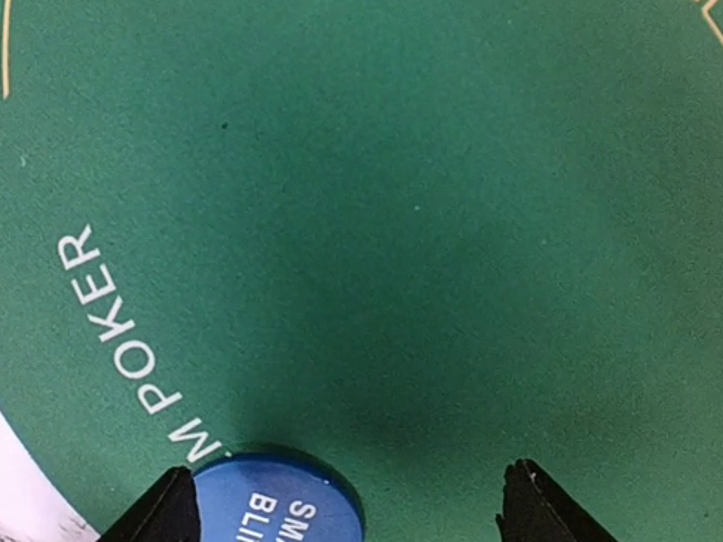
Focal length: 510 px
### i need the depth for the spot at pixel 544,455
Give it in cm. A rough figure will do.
12 centimetres

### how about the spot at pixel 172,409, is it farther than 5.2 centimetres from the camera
yes

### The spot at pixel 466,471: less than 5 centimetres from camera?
no

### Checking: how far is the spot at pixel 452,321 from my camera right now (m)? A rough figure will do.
0.11 metres

